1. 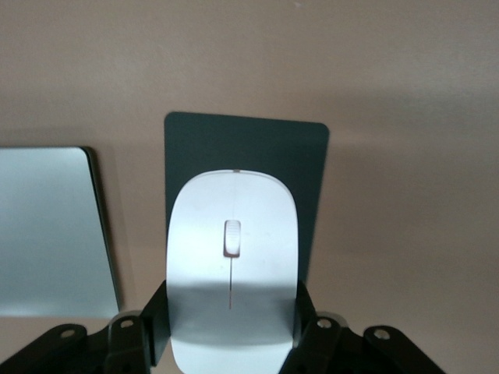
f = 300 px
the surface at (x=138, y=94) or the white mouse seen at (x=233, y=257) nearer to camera The white mouse seen at (x=233, y=257)
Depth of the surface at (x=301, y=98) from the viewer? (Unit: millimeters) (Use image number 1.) 288 mm
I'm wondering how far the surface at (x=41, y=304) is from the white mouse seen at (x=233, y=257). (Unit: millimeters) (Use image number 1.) 376 mm
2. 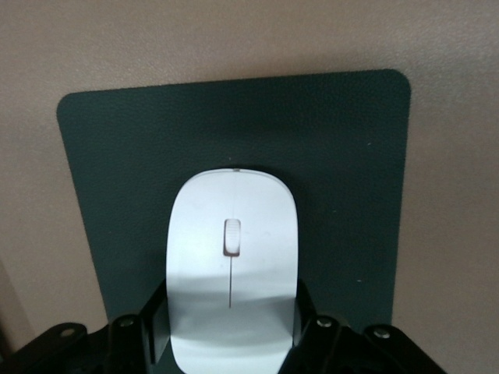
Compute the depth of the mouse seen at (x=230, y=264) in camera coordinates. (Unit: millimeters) 119 mm
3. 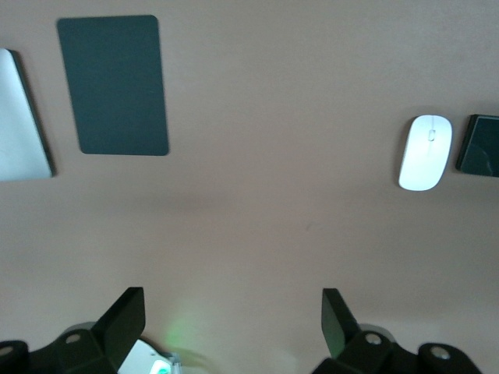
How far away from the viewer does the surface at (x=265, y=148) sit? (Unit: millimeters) 477 mm
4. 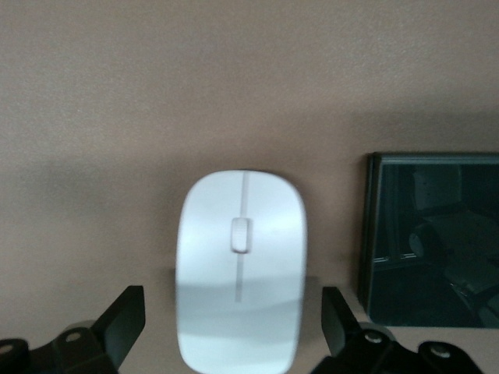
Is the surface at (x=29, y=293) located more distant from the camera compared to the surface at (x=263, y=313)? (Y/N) Y
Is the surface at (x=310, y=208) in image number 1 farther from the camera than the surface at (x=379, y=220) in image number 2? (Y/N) Y
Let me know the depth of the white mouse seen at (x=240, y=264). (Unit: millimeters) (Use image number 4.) 126 mm
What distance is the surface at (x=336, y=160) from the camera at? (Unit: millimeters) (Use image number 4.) 141 mm
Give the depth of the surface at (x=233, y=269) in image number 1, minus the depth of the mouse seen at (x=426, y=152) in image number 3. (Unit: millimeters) -302 mm
